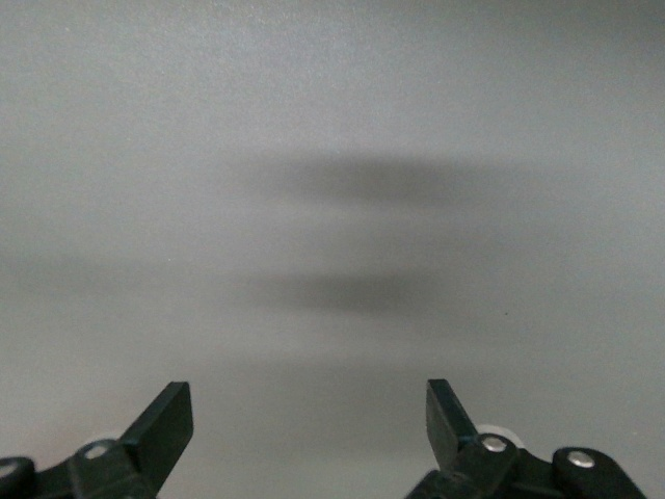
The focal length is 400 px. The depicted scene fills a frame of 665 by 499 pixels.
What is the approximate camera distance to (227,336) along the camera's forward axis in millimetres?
348

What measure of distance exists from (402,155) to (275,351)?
0.648 ft

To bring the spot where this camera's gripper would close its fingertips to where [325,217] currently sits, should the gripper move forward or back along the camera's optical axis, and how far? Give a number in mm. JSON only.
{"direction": "forward", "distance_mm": 148}

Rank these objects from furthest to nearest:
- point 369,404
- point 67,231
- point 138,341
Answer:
point 369,404 > point 138,341 > point 67,231

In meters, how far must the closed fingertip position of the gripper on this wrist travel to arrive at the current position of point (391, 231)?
0.180

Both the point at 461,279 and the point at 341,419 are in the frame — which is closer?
the point at 461,279

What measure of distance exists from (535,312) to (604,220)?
0.299 feet

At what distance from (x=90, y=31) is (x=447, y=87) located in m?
0.243

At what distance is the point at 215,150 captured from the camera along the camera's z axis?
0.293 metres

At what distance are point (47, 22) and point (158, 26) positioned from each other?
7.2 cm

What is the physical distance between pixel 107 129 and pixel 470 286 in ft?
0.993

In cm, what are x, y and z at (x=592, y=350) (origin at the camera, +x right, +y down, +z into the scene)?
(23.2, 8.7, 36.0)

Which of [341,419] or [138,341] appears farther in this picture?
[341,419]

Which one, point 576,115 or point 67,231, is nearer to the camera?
point 576,115

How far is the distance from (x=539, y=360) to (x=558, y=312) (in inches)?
1.95

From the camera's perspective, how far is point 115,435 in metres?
0.385

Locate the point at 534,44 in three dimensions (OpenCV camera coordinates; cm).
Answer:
(13.5, -14.3, 27.1)

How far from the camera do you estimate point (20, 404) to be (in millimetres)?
371

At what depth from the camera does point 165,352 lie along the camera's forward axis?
0.353 m

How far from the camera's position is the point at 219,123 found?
0.286 meters

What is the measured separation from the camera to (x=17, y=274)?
1.065 feet

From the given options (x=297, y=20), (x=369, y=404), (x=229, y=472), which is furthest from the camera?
(x=229, y=472)

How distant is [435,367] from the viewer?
0.363 meters

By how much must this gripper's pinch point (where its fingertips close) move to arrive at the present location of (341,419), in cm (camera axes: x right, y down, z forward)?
(1.6, 9.5, 21.8)

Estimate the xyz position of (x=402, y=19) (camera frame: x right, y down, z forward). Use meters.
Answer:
(0.044, -0.155, 0.265)

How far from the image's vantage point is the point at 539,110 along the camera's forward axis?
0.940ft

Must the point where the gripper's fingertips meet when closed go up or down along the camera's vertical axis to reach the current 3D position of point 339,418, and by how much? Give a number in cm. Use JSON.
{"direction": "down", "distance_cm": 9.4}
